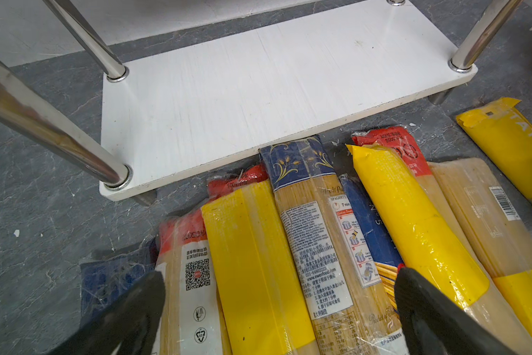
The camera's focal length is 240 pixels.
To extend this photo's scene beyond the gripper, continuing away from the red-ended pack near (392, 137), should I add canvas on the left or right edge?
left
Measured horizontally, which side edge of the photo is a longer distance from the red-ended pack: right or left?
left
